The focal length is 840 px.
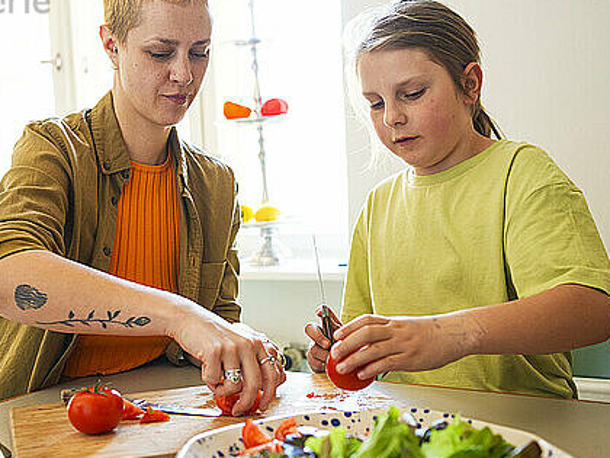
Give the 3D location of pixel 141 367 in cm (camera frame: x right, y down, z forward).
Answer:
(-30, 25, 152)

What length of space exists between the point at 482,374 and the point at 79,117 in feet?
2.95

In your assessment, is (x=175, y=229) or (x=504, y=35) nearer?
(x=175, y=229)

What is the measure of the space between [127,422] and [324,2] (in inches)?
78.6

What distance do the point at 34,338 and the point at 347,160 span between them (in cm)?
120

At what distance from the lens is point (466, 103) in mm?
1534

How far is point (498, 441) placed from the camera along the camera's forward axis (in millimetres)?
739

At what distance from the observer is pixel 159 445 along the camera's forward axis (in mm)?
1019

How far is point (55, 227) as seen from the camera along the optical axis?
1.42m

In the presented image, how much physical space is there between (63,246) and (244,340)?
49 cm

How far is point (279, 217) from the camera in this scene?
255 centimetres

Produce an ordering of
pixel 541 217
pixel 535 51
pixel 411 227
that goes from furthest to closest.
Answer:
pixel 535 51, pixel 411 227, pixel 541 217

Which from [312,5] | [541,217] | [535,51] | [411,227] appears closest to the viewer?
[541,217]

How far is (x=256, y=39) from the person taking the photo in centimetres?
265

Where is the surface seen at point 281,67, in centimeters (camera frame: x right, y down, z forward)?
(-8, -55, 288)

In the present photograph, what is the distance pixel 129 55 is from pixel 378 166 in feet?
3.20

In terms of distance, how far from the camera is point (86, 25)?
10.7 feet

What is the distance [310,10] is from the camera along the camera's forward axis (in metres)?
2.83

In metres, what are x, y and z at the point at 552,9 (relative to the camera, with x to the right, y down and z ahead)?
(0.60, -0.54, 2.09)

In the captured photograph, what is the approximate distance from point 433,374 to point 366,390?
272 millimetres

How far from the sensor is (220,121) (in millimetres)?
2887

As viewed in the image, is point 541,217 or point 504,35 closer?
point 541,217

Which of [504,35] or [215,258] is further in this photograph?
[504,35]
